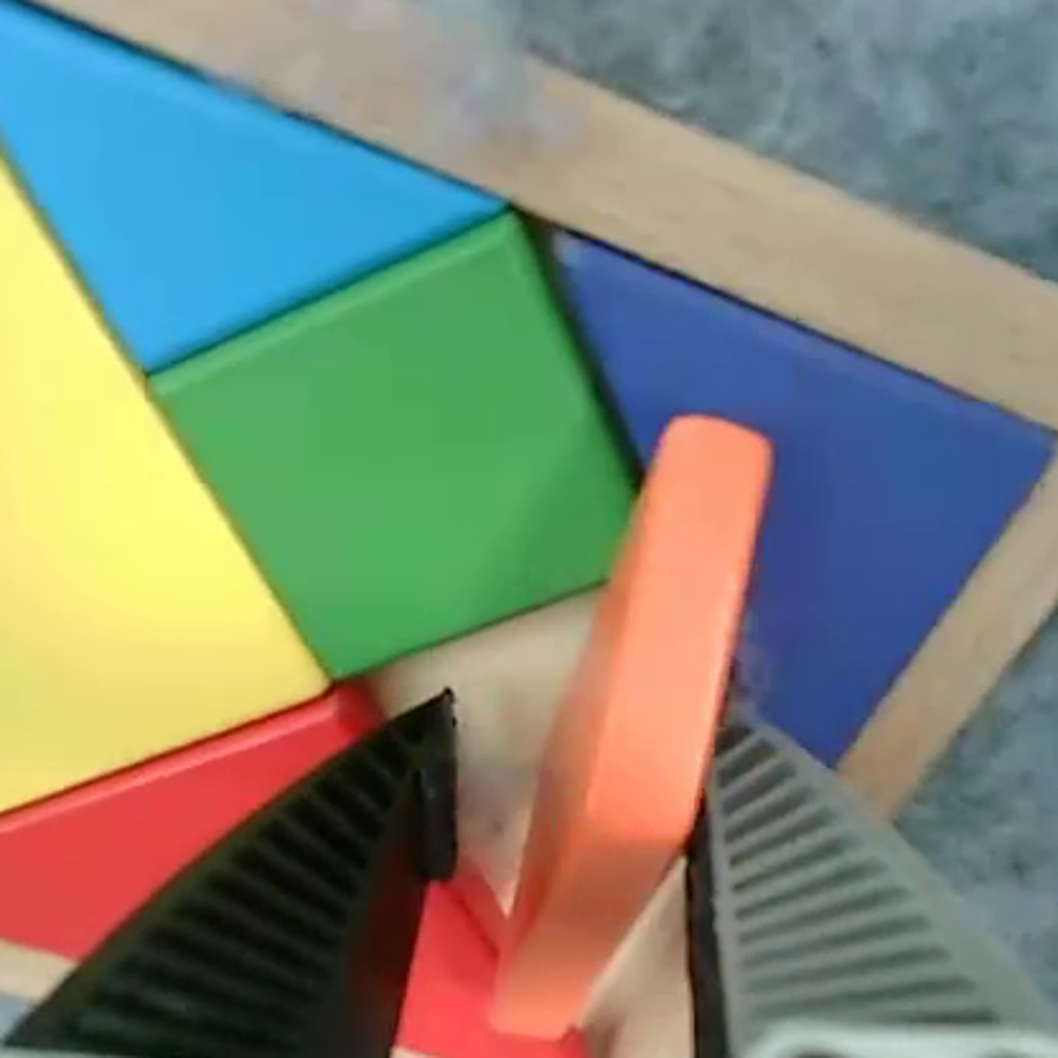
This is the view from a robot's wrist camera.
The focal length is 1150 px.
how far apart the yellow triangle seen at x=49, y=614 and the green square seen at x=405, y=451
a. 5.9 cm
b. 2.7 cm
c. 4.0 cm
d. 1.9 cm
c. 4.0 cm
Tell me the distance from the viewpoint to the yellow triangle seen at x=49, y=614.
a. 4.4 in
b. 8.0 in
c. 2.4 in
a. 4.4 in
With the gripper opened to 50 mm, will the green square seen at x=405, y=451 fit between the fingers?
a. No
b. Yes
b. Yes
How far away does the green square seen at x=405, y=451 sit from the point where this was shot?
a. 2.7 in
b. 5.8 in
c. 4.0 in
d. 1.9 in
c. 4.0 in
